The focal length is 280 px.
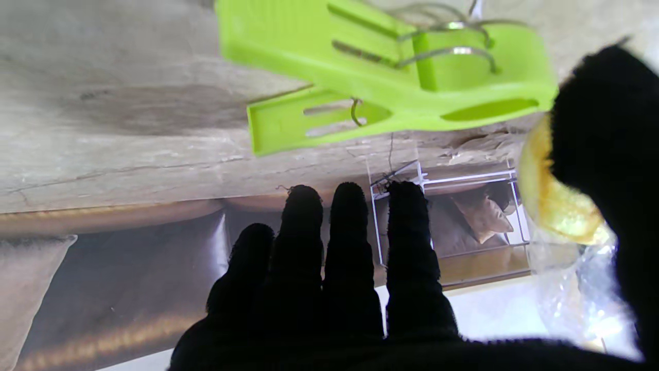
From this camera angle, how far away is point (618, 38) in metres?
0.131

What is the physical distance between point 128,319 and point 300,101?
1.491 feet

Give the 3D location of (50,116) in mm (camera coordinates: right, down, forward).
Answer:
(-136, -33, 136)

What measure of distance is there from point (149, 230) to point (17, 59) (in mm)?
431

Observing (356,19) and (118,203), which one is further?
(118,203)

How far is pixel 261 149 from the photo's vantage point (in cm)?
16.3

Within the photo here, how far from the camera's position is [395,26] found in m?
0.099

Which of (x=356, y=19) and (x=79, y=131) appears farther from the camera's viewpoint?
(x=79, y=131)

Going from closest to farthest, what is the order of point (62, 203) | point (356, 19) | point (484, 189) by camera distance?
point (356, 19), point (62, 203), point (484, 189)

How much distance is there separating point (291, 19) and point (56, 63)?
0.091 meters

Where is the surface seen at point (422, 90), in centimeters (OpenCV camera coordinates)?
(3.4, -3.4, 10.2)

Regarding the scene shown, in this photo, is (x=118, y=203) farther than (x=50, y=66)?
Yes

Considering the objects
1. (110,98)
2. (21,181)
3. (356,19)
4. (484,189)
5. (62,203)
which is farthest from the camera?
(484,189)

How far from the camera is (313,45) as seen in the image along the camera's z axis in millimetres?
77

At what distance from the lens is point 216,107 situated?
0.153 m

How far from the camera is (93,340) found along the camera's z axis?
38.7 cm

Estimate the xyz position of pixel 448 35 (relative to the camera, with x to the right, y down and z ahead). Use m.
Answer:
(0.045, -0.056, 0.105)

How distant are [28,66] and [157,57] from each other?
4.4cm

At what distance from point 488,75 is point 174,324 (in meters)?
0.512

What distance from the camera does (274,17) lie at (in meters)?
0.071

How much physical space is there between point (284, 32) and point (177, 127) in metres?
0.127

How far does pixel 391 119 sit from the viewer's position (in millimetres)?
129

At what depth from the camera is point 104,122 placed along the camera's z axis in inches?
5.97
